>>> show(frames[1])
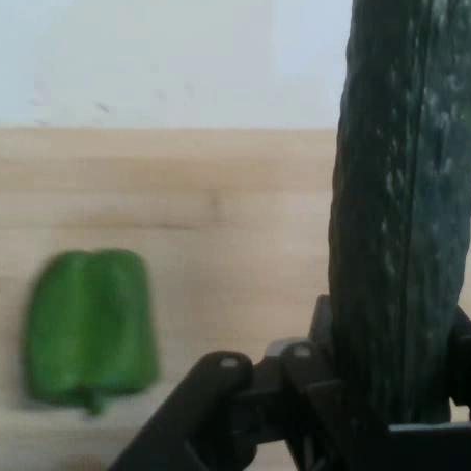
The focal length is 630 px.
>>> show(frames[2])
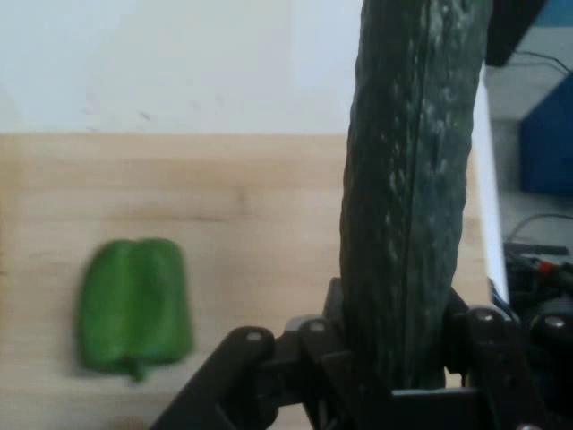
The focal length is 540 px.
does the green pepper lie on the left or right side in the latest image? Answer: Left
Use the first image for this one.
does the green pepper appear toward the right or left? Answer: Left
